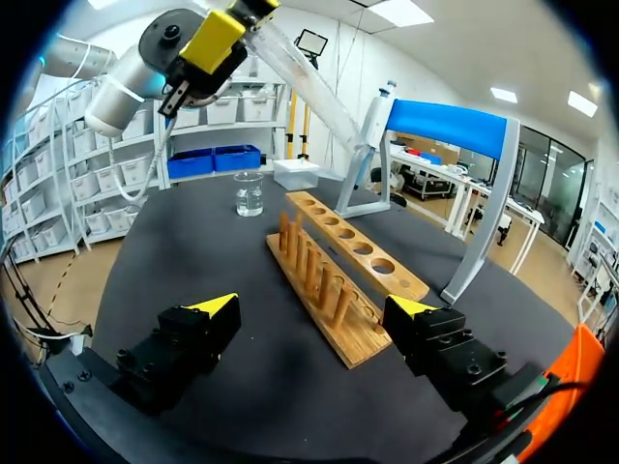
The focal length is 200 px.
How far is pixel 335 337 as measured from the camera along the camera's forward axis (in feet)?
0.580

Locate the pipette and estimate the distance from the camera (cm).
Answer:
[377,116], 31.9 cm

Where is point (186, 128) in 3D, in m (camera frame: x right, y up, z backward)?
(-1.051, 0.806, -1.302)

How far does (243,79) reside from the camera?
1.323 m

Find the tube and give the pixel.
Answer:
(300, 82)

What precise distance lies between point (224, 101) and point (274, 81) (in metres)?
0.493

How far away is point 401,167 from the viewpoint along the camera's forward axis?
3129mm

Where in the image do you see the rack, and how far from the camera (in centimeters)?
[359, 247], 20.4 centimeters

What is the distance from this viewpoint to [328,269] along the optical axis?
0.609 feet

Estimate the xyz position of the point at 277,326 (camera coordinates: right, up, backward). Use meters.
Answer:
(-0.040, -0.109, -0.201)

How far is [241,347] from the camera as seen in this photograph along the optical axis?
17.1 centimetres

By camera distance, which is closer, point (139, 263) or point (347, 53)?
point (139, 263)

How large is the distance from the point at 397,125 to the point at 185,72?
1.112 ft

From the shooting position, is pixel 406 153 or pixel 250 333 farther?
pixel 406 153

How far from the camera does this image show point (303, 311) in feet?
0.730

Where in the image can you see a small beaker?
[249,193]

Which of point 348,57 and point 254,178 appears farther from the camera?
point 348,57

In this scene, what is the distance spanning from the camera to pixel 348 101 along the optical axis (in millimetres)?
2448

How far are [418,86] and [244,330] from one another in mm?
4342

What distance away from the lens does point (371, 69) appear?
232.9cm

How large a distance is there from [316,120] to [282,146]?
0.587 metres
